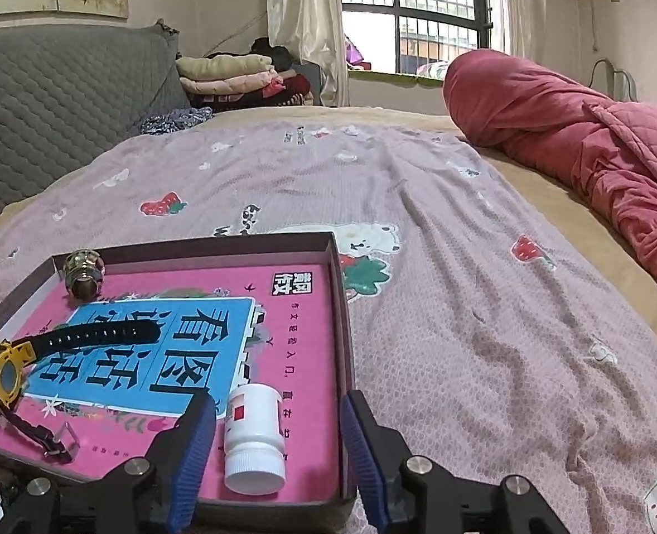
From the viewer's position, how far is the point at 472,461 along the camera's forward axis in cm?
15.4

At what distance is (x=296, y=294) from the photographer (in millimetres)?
261

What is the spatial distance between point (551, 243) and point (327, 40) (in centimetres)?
254.7

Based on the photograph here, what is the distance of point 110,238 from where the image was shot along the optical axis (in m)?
0.38

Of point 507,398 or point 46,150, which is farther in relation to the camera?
point 46,150

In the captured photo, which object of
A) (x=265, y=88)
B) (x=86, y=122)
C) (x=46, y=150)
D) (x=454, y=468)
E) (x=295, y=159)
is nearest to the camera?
(x=454, y=468)

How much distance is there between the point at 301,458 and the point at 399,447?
7.6cm

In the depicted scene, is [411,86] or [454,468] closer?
[454,468]

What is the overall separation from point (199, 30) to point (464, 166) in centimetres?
247.5

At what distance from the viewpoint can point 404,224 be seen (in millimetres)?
392

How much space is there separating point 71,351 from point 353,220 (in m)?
0.33

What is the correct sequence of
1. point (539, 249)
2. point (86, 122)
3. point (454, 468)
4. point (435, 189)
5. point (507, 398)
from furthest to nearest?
point (86, 122) > point (435, 189) > point (539, 249) > point (507, 398) > point (454, 468)

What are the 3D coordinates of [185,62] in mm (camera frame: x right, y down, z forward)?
(-725, -1158, 1525)

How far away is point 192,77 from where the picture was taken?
5.136ft

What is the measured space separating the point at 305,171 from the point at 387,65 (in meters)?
3.20

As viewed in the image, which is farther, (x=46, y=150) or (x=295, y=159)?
(x=46, y=150)

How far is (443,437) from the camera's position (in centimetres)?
16.0

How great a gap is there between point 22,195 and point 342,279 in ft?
2.96

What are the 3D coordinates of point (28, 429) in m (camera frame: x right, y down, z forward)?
(-0.159, 0.082, 0.114)

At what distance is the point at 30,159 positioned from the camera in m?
0.63

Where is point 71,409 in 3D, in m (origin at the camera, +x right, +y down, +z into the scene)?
(-0.155, 0.084, 0.152)

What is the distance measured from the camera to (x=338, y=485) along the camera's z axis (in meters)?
0.13

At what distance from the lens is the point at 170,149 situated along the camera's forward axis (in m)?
0.73
